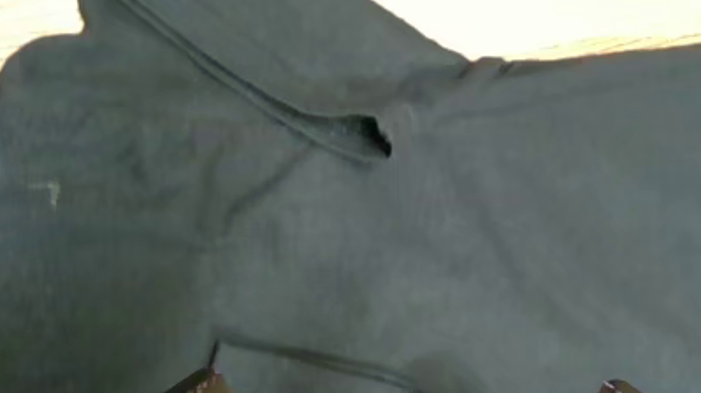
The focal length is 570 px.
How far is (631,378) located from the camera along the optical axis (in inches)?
10.49

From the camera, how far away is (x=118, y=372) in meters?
0.220

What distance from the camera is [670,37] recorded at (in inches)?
11.14

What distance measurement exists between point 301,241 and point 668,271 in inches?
7.37

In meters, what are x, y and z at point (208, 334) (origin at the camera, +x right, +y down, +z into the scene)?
(-0.054, 0.053, 0.228)

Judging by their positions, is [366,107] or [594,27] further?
[594,27]

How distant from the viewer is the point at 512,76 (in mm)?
262

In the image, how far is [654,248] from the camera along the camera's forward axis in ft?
0.900

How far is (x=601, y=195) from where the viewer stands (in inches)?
10.59

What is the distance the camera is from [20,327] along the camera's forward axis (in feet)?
0.704

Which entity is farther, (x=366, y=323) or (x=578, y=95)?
(x=578, y=95)

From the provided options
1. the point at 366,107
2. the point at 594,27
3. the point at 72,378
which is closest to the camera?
the point at 72,378

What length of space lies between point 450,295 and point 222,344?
0.097 metres

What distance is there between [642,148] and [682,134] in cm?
2.8

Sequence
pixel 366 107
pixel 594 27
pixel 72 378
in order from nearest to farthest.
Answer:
pixel 72 378, pixel 366 107, pixel 594 27

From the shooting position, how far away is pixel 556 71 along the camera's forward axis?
0.875 feet

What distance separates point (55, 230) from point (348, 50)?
133mm

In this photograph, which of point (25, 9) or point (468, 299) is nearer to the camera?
point (25, 9)

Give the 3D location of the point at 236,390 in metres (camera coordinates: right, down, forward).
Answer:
(-0.044, 0.076, 0.229)

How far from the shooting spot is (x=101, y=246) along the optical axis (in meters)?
0.222

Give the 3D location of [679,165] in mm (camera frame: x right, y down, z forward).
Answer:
(172, -16, 280)

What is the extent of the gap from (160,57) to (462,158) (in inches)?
5.17

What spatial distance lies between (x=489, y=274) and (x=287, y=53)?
130mm
